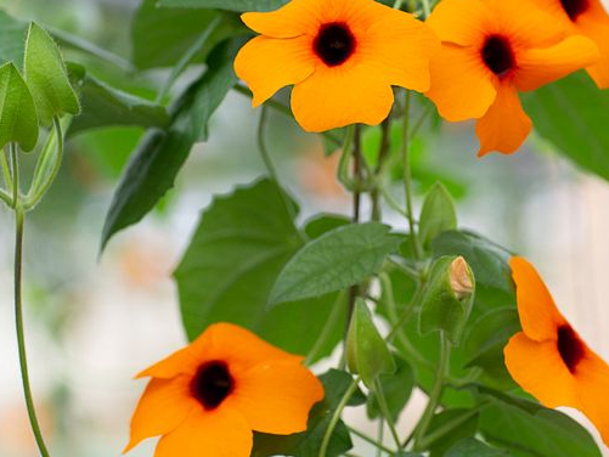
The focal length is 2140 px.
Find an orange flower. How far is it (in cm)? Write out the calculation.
Location: (334, 56)
Edges: (236, 56), (429, 54)
Size in pixels = sqrt((429 - 236)^2 + (56 - 54)^2) = 193 px
Actual size ≈ 3.8 cm
Depth = focal length * actual size / size in pixels = 2140 * 3.8 / 193 = 42.1 cm
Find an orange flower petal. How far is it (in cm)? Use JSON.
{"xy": [206, 449], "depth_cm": 43.4}
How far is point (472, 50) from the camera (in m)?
0.436
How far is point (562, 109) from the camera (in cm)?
55.7
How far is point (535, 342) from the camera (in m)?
0.432
